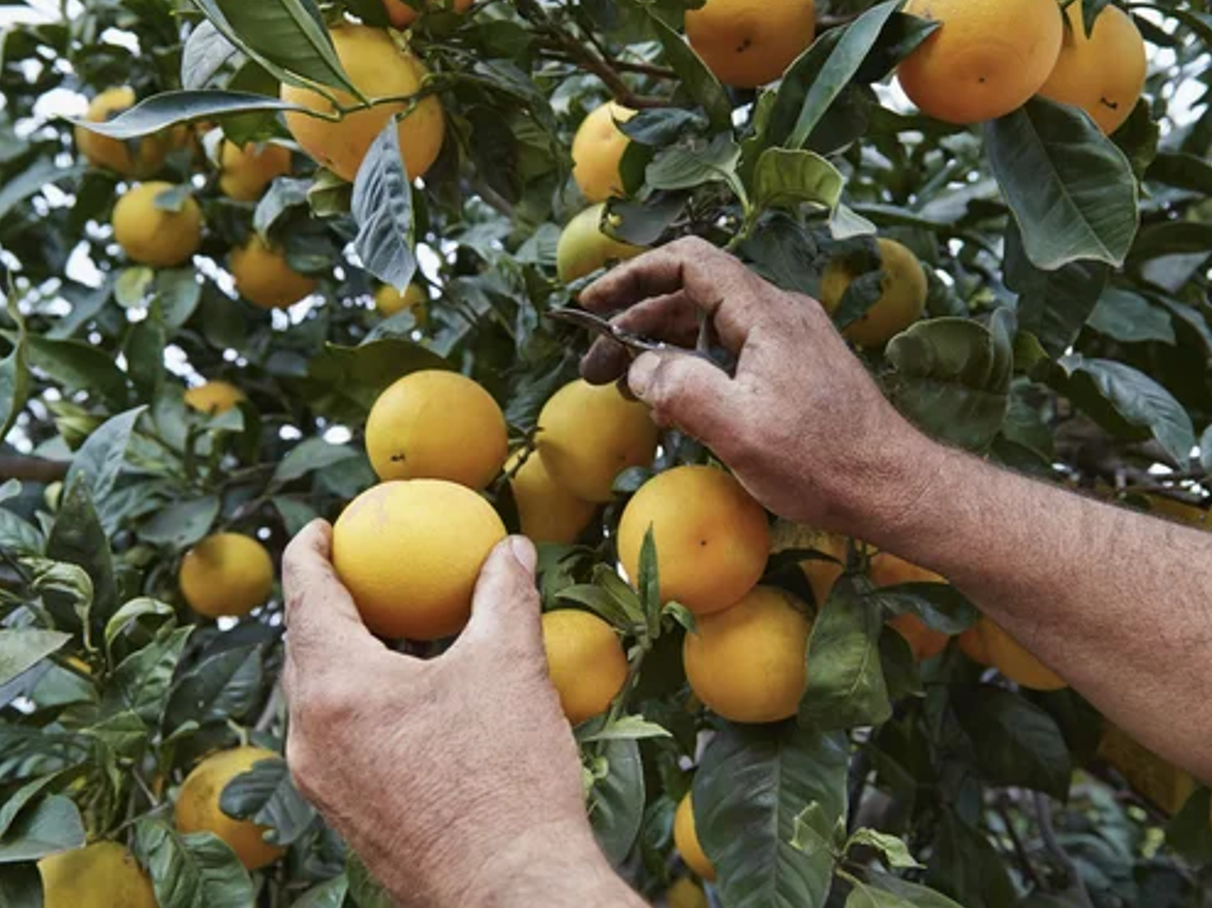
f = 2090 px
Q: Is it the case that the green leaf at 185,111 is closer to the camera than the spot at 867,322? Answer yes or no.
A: Yes.
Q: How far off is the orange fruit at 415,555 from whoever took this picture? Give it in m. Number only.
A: 0.95
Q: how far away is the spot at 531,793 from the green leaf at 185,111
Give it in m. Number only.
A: 0.34
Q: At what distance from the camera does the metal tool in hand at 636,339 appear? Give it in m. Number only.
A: 1.00
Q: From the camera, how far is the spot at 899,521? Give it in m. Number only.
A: 0.99
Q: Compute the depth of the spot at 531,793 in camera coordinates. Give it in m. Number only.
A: 0.88
